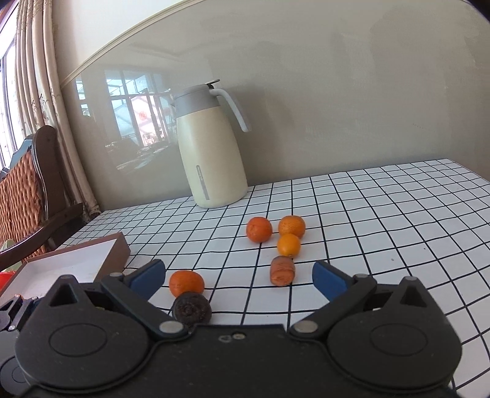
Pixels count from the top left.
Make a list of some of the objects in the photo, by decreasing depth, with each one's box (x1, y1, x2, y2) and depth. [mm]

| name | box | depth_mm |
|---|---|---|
| cream thermos jug | [173, 79, 250, 208] | 464 |
| small yellow-orange fruit | [277, 234, 301, 258] | 276 |
| reddish brown fruit | [270, 256, 295, 287] | 234 |
| dark purple round fruit | [172, 292, 212, 327] | 210 |

